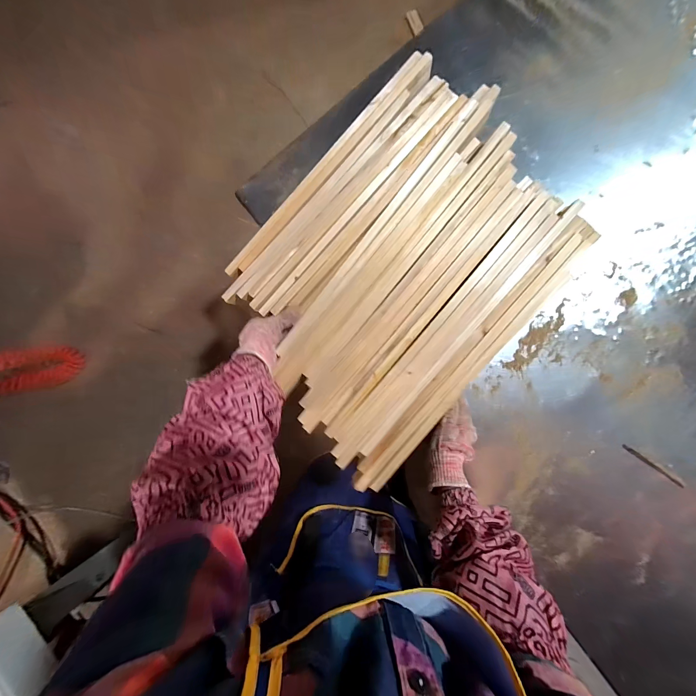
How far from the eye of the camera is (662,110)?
50.3 centimetres

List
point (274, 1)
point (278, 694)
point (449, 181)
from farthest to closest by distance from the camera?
point (274, 1) → point (449, 181) → point (278, 694)

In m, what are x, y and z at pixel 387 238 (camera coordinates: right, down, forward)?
(0.062, -0.173, 0.473)

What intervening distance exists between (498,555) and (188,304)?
4.776 ft

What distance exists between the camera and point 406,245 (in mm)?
469

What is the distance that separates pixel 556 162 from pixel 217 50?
1433mm

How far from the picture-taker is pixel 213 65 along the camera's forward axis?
4.010ft

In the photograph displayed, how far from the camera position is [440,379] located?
0.455m

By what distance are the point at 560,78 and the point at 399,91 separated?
0.283m

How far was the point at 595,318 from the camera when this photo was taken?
0.499m

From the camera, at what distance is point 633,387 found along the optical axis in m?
0.493

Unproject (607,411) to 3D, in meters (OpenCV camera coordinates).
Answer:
(0.433, 0.106, 0.498)

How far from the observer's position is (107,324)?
129.4 cm

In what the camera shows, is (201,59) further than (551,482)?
Yes

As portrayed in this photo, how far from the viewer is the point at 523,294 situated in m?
0.445

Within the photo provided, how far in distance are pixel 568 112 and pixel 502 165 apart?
0.207 metres

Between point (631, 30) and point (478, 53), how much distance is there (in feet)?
0.796

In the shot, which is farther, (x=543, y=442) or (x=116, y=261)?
(x=116, y=261)

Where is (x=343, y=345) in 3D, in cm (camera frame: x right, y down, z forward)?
(-0.7, -0.4, 48.2)

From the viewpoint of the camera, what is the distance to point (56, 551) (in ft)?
4.199

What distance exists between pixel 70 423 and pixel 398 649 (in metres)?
1.658

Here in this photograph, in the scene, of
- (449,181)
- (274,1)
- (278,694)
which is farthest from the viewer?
(274,1)

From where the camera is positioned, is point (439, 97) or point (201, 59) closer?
point (439, 97)
